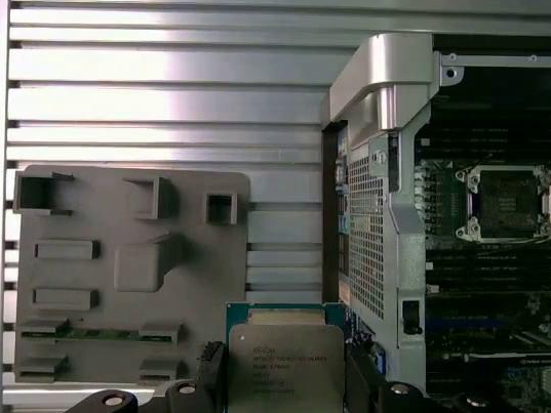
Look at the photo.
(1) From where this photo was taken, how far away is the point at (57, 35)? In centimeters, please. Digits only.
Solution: 39.1
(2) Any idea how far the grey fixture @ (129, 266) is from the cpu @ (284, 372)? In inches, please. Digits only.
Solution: 5.6
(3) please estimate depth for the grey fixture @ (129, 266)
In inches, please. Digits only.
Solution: 9.9
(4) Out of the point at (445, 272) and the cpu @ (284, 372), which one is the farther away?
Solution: point at (445, 272)
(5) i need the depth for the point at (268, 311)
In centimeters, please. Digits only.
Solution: 16.7
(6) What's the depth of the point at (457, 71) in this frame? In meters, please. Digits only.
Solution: 0.246
